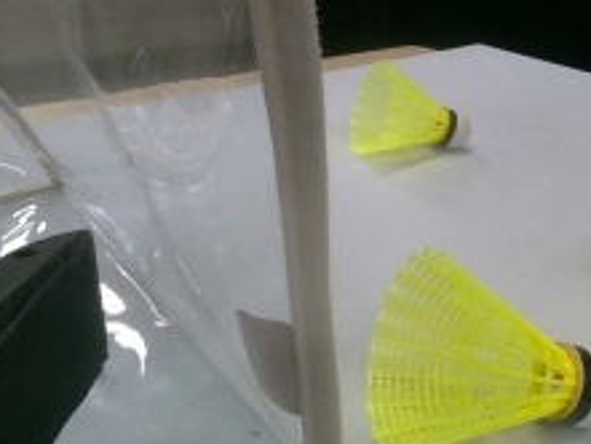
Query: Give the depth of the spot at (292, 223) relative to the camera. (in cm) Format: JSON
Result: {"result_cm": 12.8}
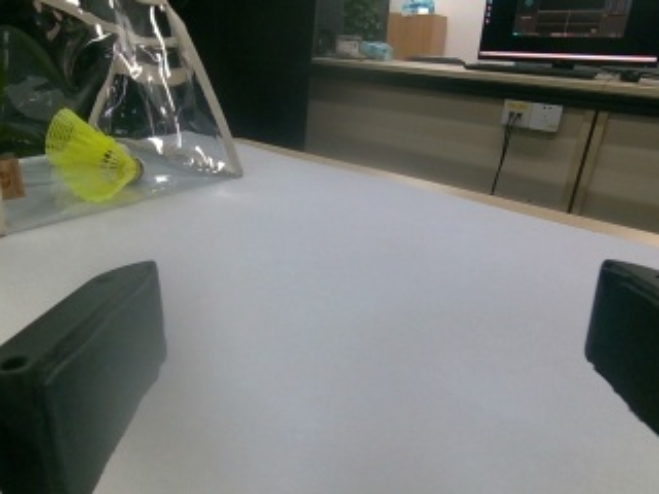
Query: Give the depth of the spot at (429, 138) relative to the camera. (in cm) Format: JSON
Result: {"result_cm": 148.1}
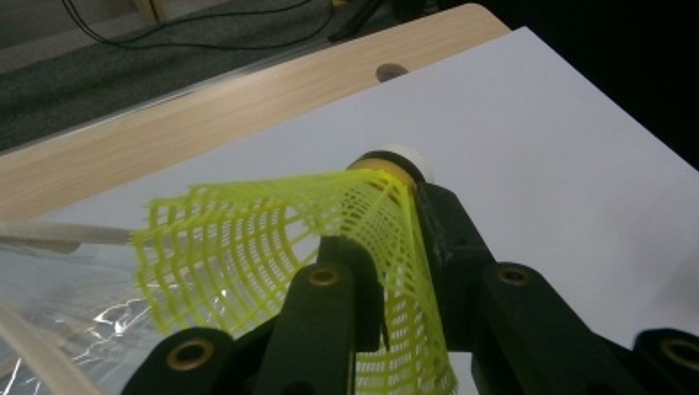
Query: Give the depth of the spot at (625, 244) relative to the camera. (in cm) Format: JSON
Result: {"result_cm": 42.0}
